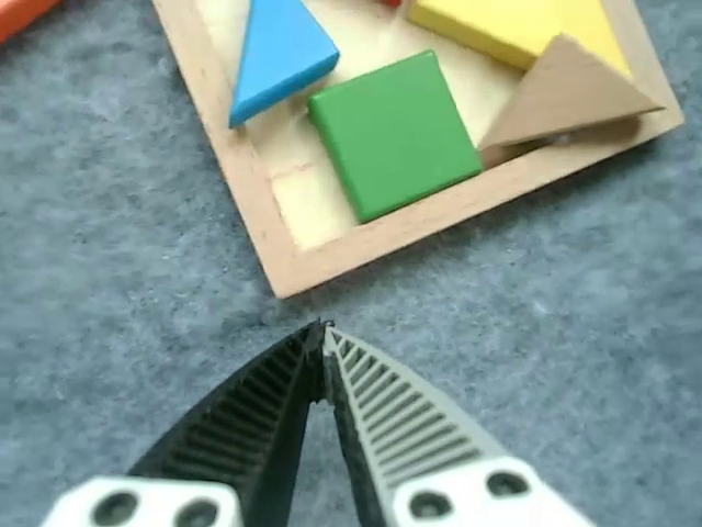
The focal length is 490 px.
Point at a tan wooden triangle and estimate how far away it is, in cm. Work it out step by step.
Location: (568, 92)
Edges: (551, 42), (572, 130)
Span in pixels = √((572 - 551)² + (130 - 42)²) = 90 px
Real span ≈ 2.3 cm
Distance from the camera = focal length · real span / span in pixels = 490 · 2.3 / 90 = 12.5 cm
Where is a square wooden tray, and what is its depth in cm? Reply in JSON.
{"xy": [296, 266], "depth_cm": 12.2}
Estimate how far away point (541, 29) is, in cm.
13.0
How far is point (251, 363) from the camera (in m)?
0.108
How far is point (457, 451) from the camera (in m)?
0.083
